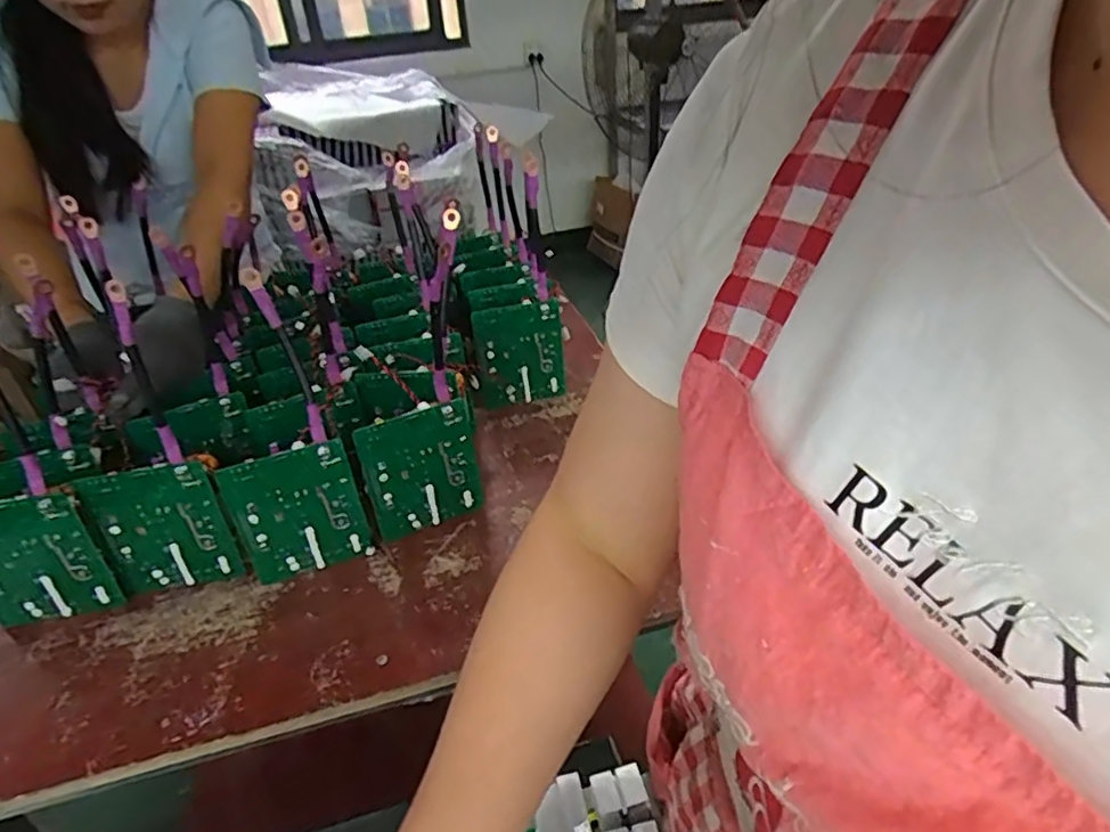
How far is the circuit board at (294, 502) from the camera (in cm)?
70.0
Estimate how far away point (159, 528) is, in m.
0.683
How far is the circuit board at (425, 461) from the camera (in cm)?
74.8
